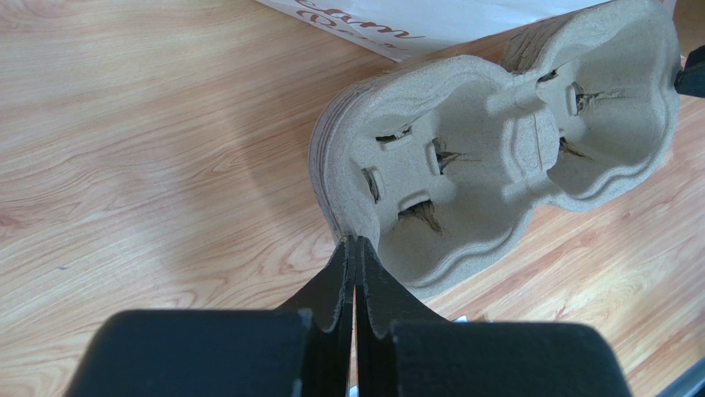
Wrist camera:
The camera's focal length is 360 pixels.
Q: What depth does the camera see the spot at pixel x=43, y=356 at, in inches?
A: About 7.2 inches
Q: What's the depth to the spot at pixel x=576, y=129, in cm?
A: About 23.5 centimetres
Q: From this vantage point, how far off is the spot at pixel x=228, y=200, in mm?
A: About 199 millimetres
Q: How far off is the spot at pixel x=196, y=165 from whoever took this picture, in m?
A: About 0.189 metres
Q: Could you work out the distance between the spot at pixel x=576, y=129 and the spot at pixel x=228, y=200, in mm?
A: About 225 millimetres
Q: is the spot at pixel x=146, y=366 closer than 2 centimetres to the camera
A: Nope
